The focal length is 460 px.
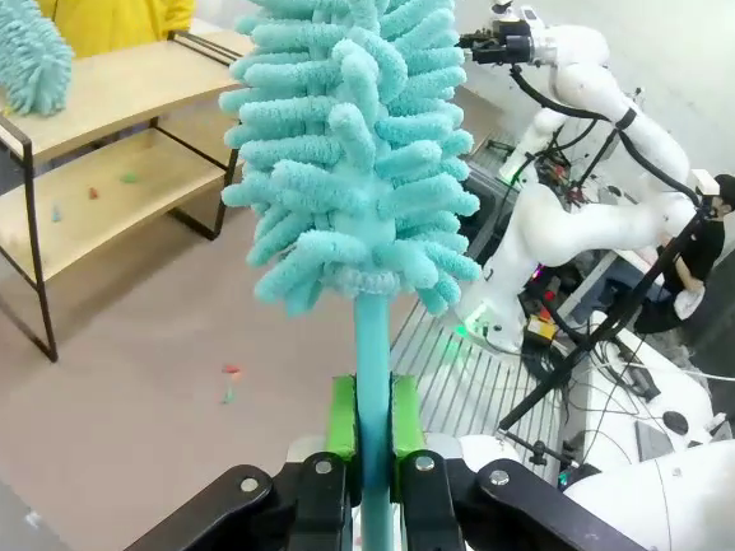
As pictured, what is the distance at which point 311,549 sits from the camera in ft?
0.279

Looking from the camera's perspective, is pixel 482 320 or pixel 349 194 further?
pixel 482 320

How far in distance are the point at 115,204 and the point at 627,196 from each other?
309.4 cm

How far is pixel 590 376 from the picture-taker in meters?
1.114

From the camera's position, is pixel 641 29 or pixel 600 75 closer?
pixel 600 75

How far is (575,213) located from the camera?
1000 millimetres

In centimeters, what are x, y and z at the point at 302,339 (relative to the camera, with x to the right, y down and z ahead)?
(-11.3, 11.0, 79.3)

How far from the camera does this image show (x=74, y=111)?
0.437 meters

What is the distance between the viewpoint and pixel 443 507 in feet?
0.314

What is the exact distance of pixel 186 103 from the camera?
1.827ft

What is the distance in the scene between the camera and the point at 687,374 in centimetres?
130.7

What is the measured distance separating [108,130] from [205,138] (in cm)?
39.9

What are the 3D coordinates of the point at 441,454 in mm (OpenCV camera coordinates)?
(20, 48, 117)

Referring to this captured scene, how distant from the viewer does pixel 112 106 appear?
0.474 metres

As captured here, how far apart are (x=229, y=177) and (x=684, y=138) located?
3.636 meters

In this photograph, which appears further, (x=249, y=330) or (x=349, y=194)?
(x=249, y=330)

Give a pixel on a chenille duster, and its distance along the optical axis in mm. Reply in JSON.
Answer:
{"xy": [352, 143], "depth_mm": 112}

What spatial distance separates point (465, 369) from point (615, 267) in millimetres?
1589
